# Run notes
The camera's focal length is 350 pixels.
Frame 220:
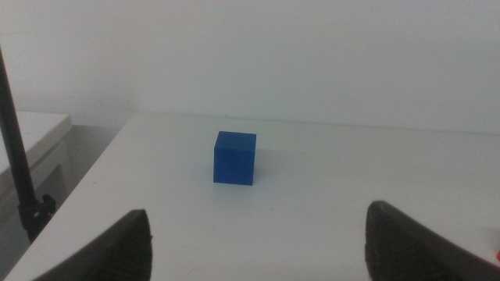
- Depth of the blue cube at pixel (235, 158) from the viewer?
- 44.2 cm
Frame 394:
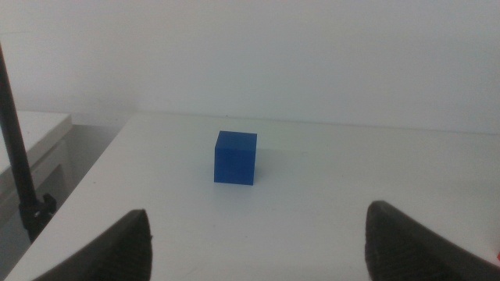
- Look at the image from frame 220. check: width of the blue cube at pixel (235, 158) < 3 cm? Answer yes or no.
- no
